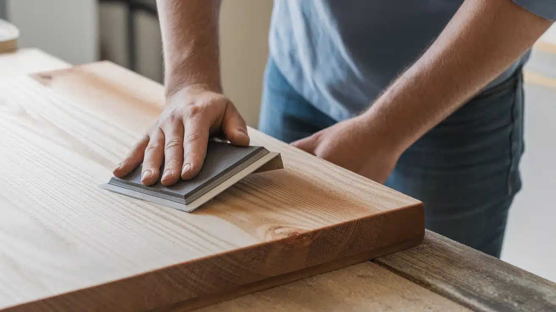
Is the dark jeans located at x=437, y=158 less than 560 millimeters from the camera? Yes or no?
no
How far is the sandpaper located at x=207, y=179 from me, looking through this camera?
Depth: 848 millimeters.
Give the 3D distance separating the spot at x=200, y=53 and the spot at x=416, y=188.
About 336 millimeters, straight-line.
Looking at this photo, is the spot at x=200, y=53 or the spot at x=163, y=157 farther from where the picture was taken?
The spot at x=200, y=53 is further.
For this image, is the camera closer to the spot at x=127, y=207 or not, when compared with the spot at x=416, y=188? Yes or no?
yes
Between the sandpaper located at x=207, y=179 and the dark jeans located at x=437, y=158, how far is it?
Looks like 426 millimeters.
